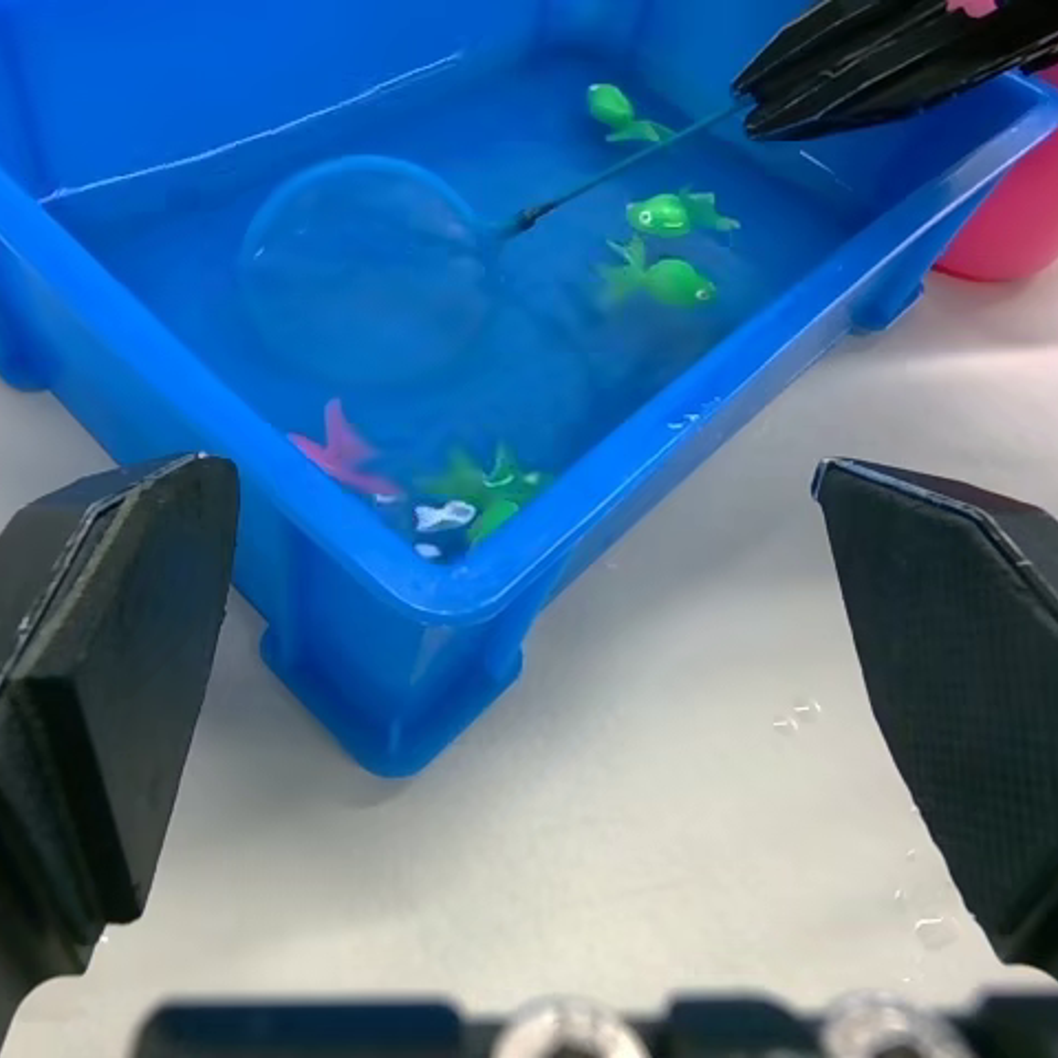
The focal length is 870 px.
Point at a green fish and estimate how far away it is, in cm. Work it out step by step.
Pixel: (671, 281)
Opposite edges: (600, 269), (697, 272)
Size in pixels = √((697 − 600)² + (272 − 269)²) = 97 px
Real size ≈ 3.1 cm
Depth = focal length × real size ÷ size in pixels = 870 × 3.1 ÷ 97 = 27.8 cm
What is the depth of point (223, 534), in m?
0.095
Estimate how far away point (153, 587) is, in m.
0.072
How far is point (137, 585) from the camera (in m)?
0.068
